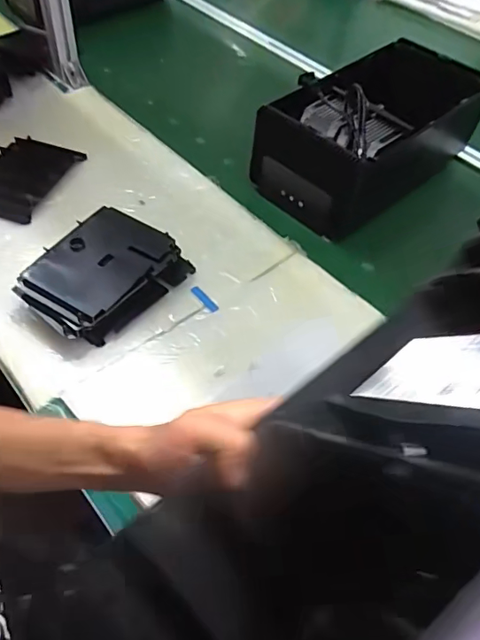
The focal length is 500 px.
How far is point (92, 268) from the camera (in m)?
0.639
